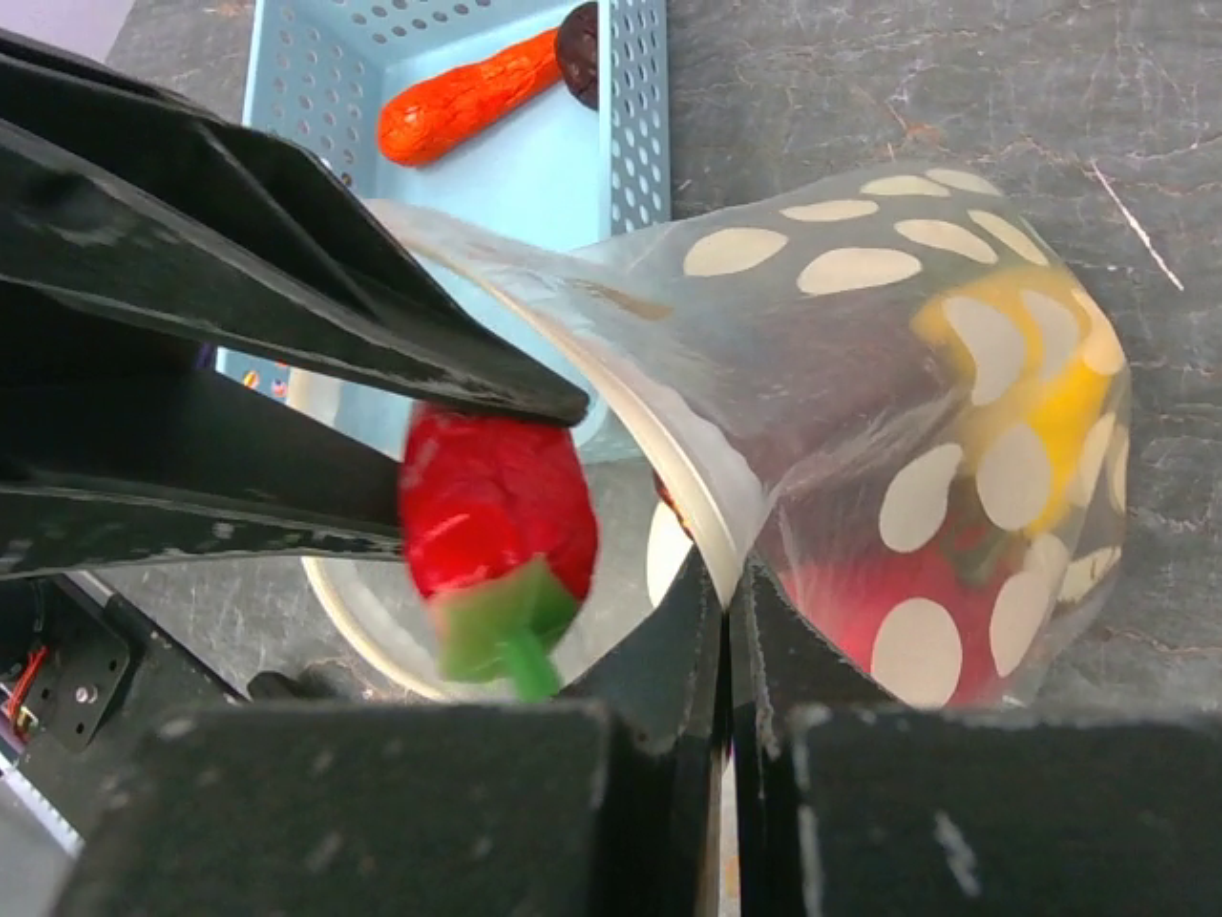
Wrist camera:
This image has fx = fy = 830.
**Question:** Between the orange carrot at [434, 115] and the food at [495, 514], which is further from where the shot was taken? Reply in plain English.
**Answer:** Given the food at [495, 514] and the orange carrot at [434, 115], the farther one from the lens is the orange carrot.

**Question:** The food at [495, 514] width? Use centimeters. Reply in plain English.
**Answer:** Width-wise, the food at [495, 514] comes in at 2.9 cm.

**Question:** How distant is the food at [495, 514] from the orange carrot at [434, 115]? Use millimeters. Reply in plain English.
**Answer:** The direct distance between the orange carrot at [434, 115] and the food at [495, 514] works out to 398 mm.

